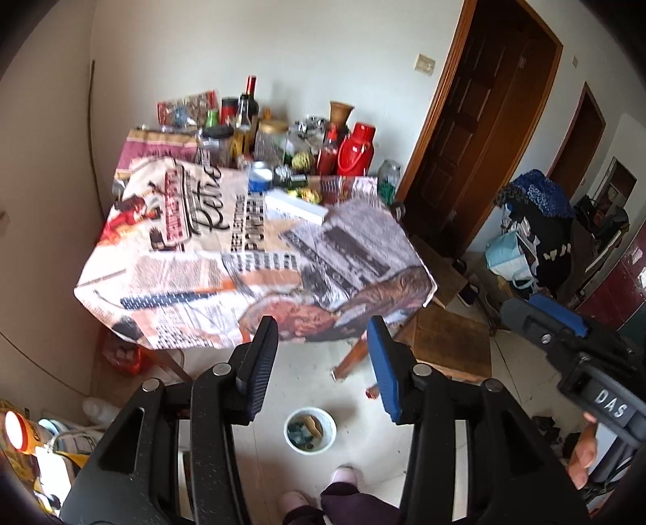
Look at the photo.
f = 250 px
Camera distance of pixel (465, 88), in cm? 131.4cm
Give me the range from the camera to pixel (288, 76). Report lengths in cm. 73.9cm
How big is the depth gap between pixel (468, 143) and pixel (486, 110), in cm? 23.6cm
